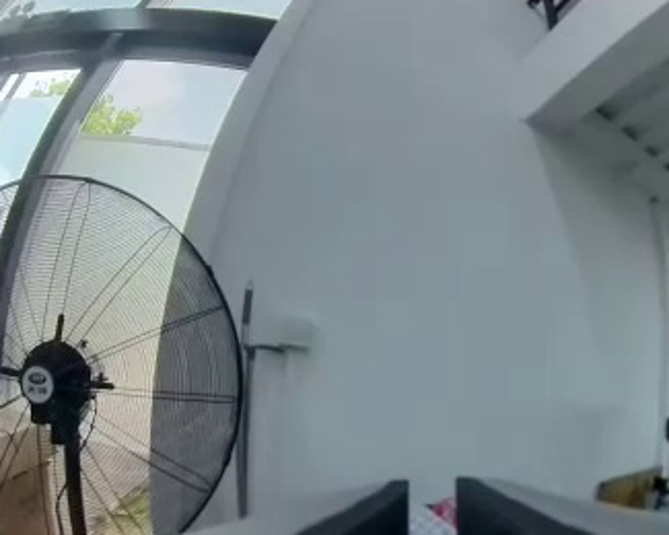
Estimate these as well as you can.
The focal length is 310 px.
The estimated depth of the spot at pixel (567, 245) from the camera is 108.3 cm.
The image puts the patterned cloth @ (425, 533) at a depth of 37.7 cm.
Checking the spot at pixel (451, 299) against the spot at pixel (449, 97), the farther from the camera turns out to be the spot at pixel (449, 97).
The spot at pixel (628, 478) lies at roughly 81.4 cm from the camera.
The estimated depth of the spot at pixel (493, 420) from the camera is 85.2 cm.
